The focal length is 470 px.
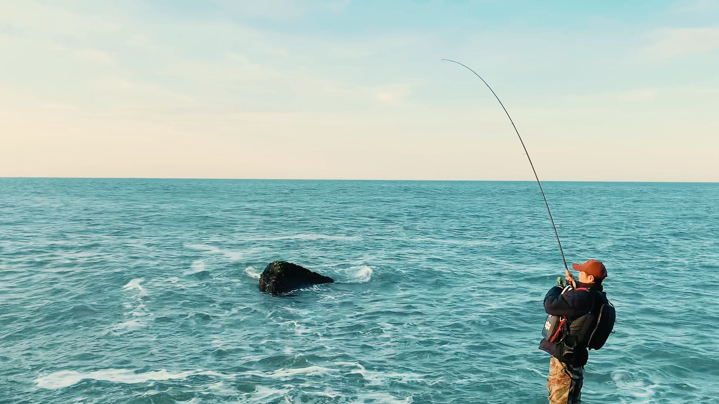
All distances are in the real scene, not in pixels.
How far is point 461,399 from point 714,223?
56857 millimetres

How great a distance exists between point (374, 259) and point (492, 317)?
454 inches

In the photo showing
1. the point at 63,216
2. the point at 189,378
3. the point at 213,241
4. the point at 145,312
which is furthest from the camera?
the point at 63,216

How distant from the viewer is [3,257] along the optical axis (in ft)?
90.2

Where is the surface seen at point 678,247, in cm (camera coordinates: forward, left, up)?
(3493, -2348, -339)

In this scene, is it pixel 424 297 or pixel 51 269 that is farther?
pixel 51 269

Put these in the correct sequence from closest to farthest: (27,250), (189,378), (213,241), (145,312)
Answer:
(189,378) → (145,312) → (27,250) → (213,241)

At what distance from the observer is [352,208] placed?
2879 inches

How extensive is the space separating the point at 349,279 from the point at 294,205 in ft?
180

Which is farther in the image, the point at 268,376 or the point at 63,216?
the point at 63,216

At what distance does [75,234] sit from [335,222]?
24226mm

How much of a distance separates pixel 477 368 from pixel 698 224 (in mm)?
52019

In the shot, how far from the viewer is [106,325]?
16.0 meters

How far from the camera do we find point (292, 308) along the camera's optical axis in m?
18.4

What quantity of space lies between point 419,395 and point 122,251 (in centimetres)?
2499

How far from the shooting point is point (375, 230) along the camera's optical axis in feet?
144

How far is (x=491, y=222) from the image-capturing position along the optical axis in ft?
177

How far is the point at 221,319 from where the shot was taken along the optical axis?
55.4 feet

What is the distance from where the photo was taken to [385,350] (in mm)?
14121

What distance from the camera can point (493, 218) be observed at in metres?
59.9

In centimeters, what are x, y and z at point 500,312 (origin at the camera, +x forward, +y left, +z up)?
(1822, -543, -426)

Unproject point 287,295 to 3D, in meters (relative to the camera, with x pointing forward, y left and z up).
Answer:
(20.31, 3.09, -4.01)
